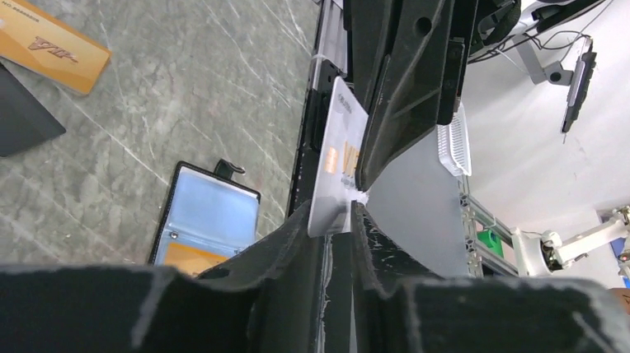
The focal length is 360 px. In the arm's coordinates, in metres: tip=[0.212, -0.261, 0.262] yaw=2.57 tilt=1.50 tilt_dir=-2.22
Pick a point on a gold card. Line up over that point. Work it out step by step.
Gold card: at (44, 45)
Where the gripper would land: (129, 299)
Error right in the picture: about -0.137 m
Error up in the picture: about 0.190 m
Picture right, in the arm's axes = (cos(yaw), sin(yaw)) = (cos(2.57), sin(2.57)) = (-0.841, 0.541)
Picture up, in the arm's axes = (-sin(yaw), cos(yaw)) = (-0.541, -0.841)
Move = error right * picture right + error up * picture up = -0.137 * (-0.841, 0.541) + 0.190 * (-0.541, -0.841) = (0.012, -0.234) m
New position = tip + move = (0.212, -0.261) + (0.012, -0.234) = (0.224, -0.495) m
Distance to move = sqrt(0.012^2 + (-0.234)^2) = 0.234 m
Lined up before the move (within 0.02 m)? 0.234 >= 0.02, so no
